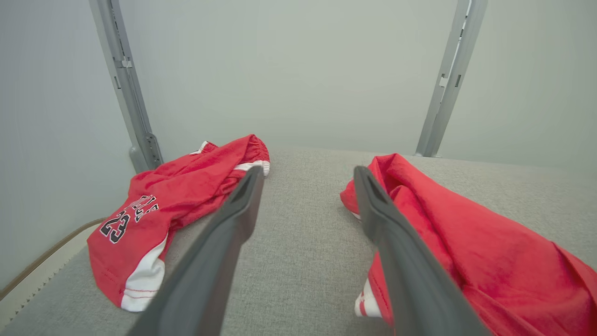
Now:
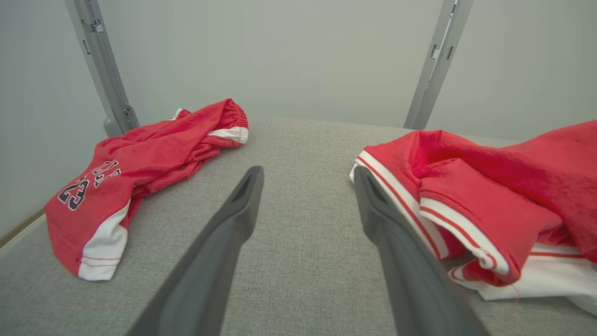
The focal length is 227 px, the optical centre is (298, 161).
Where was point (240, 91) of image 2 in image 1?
[257, 120]
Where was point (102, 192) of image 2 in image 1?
[142, 226]
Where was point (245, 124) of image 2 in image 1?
[267, 157]
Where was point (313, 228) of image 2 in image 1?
[336, 262]
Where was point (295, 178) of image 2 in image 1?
[316, 210]
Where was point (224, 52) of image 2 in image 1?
[242, 85]
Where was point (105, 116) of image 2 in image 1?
[130, 145]
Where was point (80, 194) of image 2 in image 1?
[121, 228]
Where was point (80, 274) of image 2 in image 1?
[123, 305]
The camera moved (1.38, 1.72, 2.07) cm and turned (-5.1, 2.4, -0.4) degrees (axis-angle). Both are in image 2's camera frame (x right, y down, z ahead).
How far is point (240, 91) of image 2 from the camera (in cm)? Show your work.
Match in image 1: (257, 120)
Lens distortion: small
Corrected for the turn = (257, 120) rotated by (5.1, -2.4, 0.4) degrees = (247, 98)
Shift in x = 247 - 240 = 7 px, too small to triangulate
Depth ≈ 72.7 cm
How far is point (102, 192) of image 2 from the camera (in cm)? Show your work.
Match in image 1: (142, 226)
Lens distortion: too large to triangulate
Depth ≈ 21.1 cm
